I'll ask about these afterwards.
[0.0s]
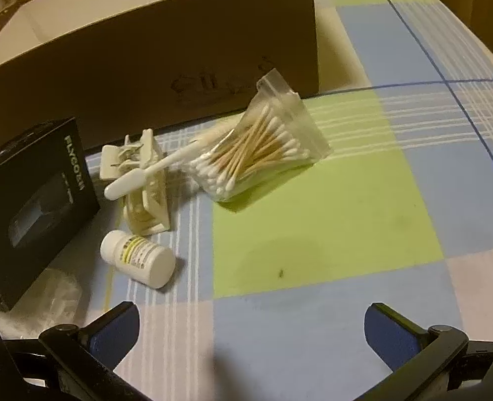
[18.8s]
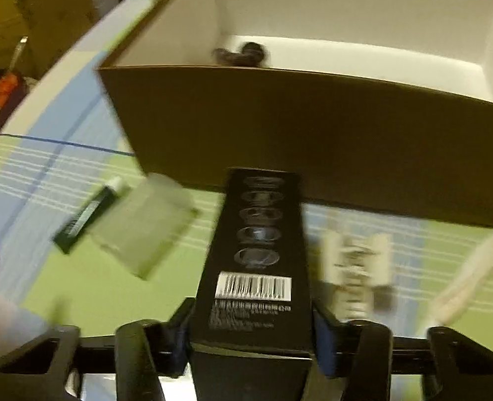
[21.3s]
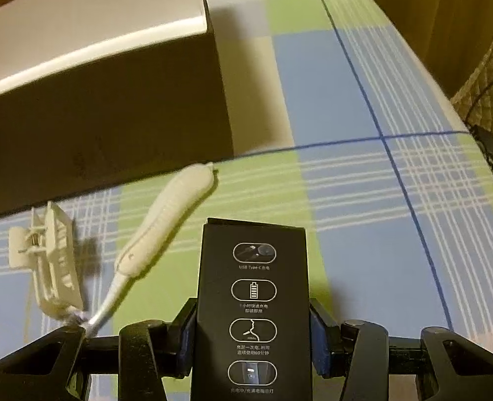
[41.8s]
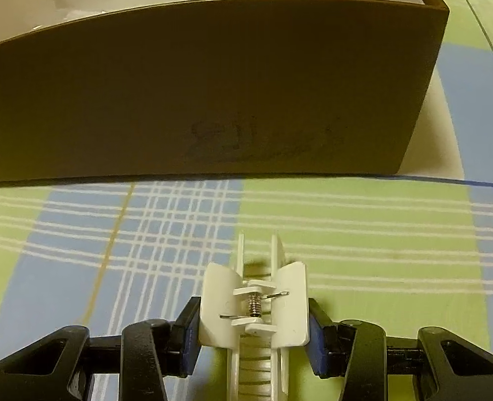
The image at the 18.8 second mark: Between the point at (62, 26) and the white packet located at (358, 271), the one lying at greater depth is the point at (62, 26).
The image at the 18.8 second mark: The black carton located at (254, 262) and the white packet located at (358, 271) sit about 98mm from each other.
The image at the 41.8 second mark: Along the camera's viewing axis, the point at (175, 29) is 147mm out.
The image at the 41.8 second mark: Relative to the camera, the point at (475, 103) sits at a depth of 256mm.
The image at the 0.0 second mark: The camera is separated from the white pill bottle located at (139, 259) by 221mm.
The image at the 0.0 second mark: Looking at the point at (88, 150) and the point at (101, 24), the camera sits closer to the point at (101, 24).
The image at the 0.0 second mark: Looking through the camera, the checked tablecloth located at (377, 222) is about 237mm away.
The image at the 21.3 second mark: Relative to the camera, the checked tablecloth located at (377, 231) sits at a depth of 253mm.
